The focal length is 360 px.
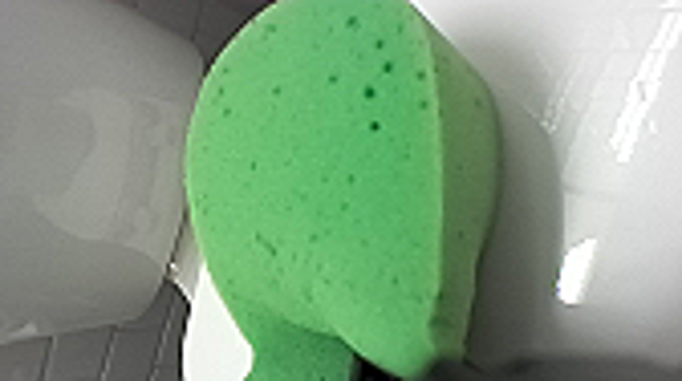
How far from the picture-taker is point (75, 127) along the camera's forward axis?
0.293 m

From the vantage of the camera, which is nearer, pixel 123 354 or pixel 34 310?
pixel 34 310

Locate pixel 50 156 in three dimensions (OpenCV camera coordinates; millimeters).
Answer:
(-228, -31, 286)

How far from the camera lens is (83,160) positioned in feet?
0.988

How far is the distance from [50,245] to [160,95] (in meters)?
0.163

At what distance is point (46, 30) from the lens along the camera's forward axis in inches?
10.91

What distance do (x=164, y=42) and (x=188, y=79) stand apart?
0.042 metres

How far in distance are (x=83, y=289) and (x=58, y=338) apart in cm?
26.3

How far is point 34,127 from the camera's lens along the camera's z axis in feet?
0.904

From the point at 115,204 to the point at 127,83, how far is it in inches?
4.38

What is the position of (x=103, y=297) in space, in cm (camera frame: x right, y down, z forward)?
(-23.4, 10.7, 36.2)

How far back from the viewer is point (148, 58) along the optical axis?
33.6 cm

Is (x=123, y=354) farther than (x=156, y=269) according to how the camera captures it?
Yes

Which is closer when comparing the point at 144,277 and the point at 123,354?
the point at 144,277

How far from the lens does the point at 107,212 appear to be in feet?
1.062

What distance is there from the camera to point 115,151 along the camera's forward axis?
31.5cm

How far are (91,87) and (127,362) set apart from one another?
492 millimetres

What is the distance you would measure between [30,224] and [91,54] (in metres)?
0.151

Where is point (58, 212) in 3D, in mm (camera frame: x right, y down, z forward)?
(-232, 16, 300)

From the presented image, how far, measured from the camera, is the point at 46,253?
12.01 inches

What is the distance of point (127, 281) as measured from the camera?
14.37 inches
